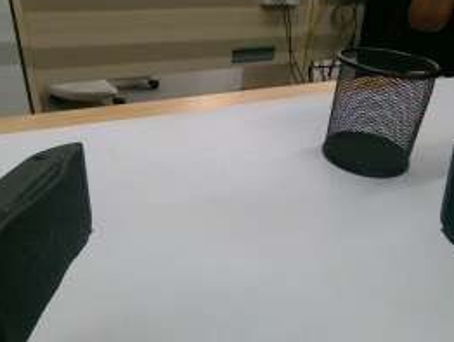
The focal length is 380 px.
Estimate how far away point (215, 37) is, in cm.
155.8
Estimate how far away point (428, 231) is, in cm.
27.4
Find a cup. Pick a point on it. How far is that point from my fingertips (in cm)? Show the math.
Where the fingertips would meet: pixel (256, 158), depth ≈ 11.4 cm
Cup: pixel (385, 82), depth ≈ 30.2 cm
Forward = object depth - fingertip depth = 30.2 - 11.4 = 18.8 cm
Right of the fingertips ≈ 12.0 cm
Down from the fingertips ≈ -4.9 cm
Straight-line distance = √(forward² + right² + down²) = √(18.8² + 12.0² + (-4.9)²) = 22.8 cm
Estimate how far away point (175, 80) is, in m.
2.39
